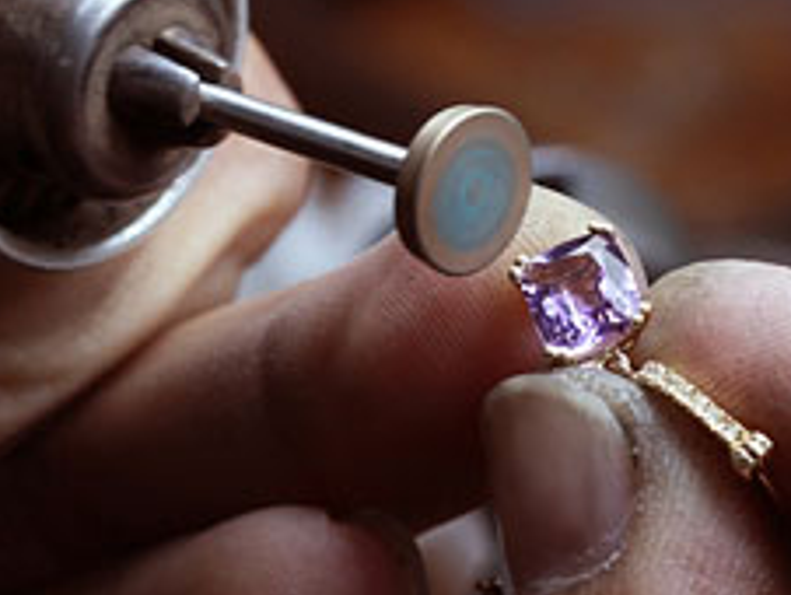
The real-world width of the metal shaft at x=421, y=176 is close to 2 mm.
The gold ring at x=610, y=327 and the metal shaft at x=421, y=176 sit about 24 mm from each other.
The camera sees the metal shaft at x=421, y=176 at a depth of 194 mm.
